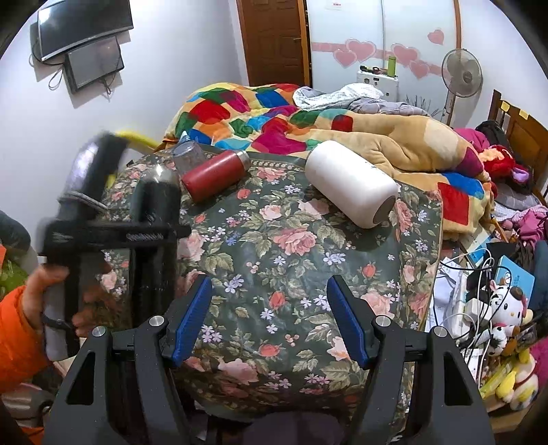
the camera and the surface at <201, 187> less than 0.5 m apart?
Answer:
Yes.
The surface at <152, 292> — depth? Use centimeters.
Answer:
19.0 cm.
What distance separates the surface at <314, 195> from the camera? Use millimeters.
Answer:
342 mm.
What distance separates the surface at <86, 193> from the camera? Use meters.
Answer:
0.111 m.
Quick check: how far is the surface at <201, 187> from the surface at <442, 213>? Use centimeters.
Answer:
46.9 cm.
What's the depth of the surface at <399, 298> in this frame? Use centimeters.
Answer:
21.6 cm.
